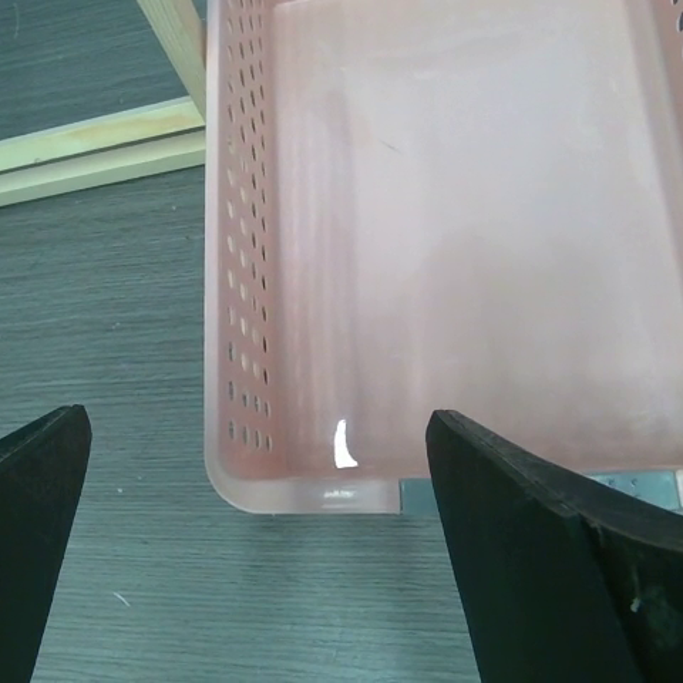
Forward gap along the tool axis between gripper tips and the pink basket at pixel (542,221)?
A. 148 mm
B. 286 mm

A

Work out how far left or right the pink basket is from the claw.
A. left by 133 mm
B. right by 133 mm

B

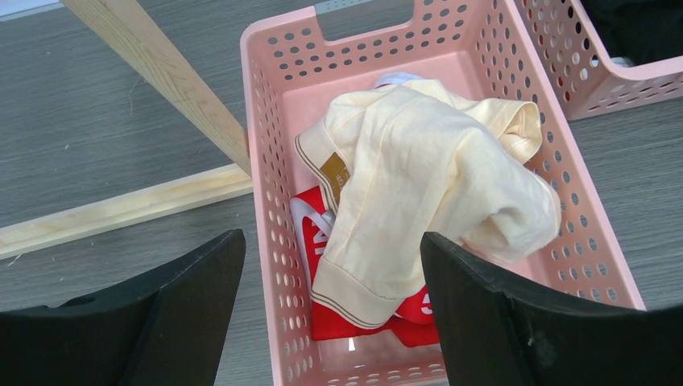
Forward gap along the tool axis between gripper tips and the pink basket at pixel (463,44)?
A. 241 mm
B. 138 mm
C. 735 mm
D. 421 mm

A

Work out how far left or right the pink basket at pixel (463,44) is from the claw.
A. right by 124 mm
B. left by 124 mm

A

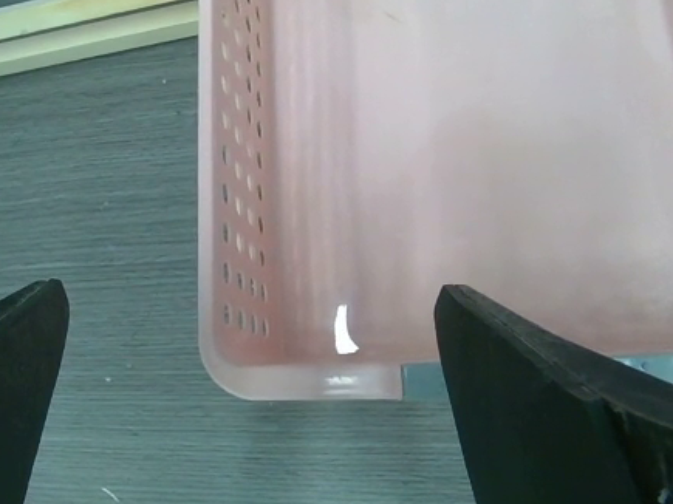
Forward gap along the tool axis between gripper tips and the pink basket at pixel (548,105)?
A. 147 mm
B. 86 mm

A

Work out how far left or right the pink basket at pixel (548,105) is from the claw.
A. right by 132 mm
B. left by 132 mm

A

